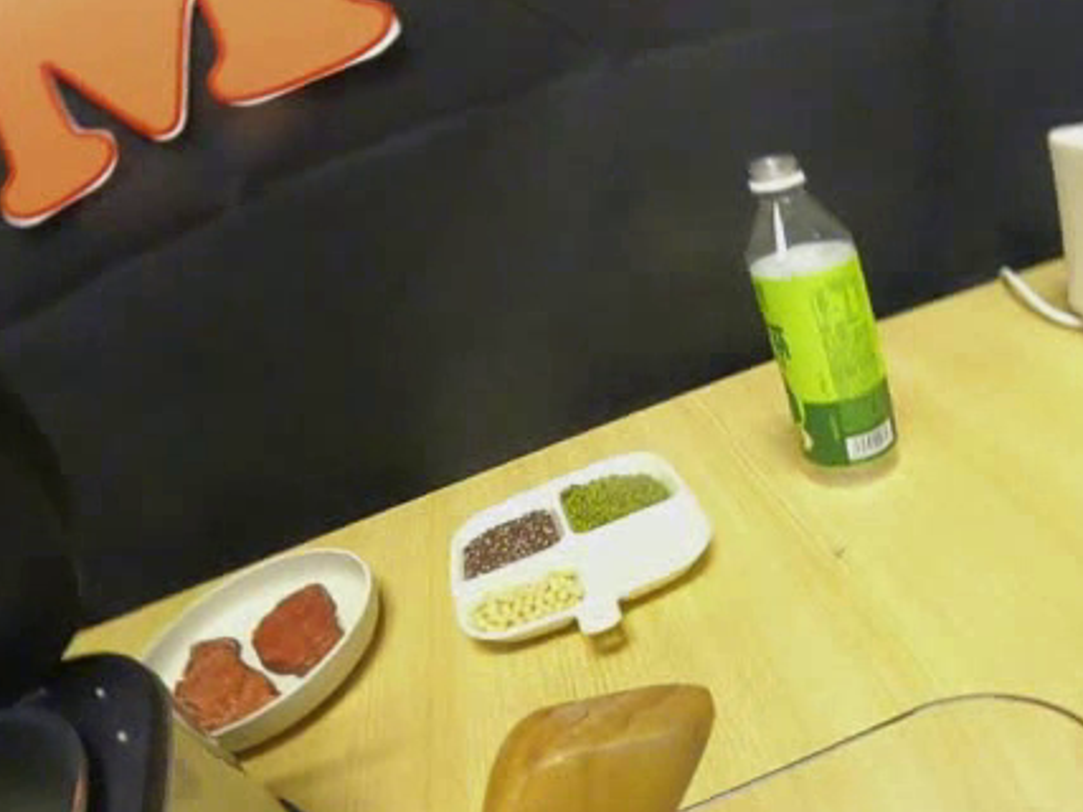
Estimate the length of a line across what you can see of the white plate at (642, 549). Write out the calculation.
Physical span ≈ 16.7 cm
Edge pixels: (453, 603), (701, 507)
Apparent span = sqrt((701 - 453)^2 + (603 - 507)^2) = 266 px
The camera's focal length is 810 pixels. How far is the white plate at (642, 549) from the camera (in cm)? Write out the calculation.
Distance = focal length * physical span / apparent span = 810 * 16.7 / 266 = 50.9 cm
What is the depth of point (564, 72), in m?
0.558
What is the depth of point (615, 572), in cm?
46.4
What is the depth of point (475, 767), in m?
0.374
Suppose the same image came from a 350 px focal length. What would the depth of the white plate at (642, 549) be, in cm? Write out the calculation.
Distance = focal length * physical span / apparent span = 350 * 16.7 / 266 = 22.0 cm
